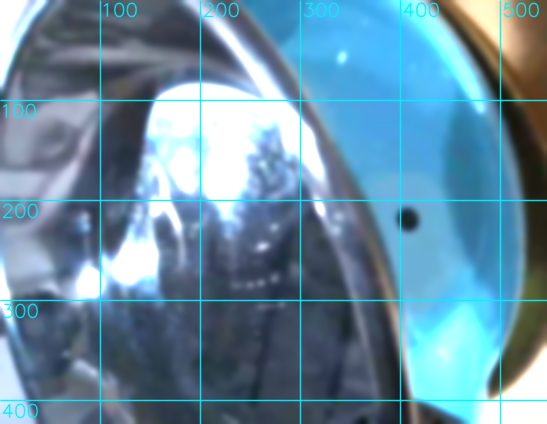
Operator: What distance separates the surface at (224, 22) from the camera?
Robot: It's about 0.095 meters away.
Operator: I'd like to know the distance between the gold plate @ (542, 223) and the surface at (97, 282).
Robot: Around 0.181 meters.
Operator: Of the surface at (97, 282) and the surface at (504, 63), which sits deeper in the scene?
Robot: The surface at (97, 282) is further.
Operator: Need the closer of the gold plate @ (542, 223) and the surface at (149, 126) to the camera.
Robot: It's the gold plate @ (542, 223).
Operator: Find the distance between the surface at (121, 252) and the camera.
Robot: That's 0.210 meters.
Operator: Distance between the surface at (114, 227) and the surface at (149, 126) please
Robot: They're about 0.048 meters apart.
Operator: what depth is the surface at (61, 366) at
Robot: Approximately 0.224 meters.
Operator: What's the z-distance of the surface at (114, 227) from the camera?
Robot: The camera is 0.209 meters from the surface at (114, 227).
